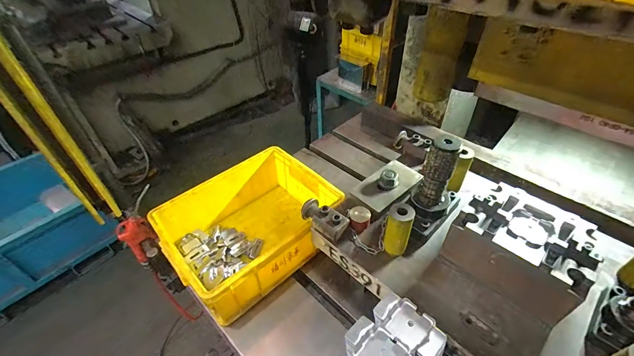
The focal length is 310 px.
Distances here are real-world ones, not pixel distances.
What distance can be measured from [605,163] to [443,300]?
910 mm

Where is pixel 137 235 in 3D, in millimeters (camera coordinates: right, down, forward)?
(-421, 135, 724)

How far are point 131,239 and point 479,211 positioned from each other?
2.431ft

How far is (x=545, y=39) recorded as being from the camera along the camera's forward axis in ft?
0.846

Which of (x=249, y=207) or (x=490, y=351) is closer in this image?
(x=490, y=351)

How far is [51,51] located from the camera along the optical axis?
2.149 metres

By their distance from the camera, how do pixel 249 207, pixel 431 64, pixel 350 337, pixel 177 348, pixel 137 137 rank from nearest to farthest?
pixel 431 64 < pixel 350 337 < pixel 249 207 < pixel 177 348 < pixel 137 137

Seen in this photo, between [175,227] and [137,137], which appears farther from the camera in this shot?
[137,137]

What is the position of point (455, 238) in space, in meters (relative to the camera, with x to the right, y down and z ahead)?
(0.221, 0.097, 0.495)

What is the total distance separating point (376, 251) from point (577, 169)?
0.884 meters

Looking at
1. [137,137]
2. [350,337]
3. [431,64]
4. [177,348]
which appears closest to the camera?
[431,64]

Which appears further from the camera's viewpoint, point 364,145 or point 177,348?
point 177,348

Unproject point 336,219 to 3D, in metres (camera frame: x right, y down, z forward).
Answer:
(0.035, 0.075, 0.554)

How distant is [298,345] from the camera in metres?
0.557

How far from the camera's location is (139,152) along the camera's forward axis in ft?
8.053

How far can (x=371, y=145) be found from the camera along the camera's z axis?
3.302 feet

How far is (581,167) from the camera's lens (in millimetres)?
1003

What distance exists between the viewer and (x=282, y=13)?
1.769 m

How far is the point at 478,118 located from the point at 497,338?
112.9cm

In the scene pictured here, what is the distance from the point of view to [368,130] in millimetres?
1051

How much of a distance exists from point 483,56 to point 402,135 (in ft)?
1.518

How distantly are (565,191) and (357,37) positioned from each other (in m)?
1.086

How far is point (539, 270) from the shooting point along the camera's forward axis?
418 millimetres
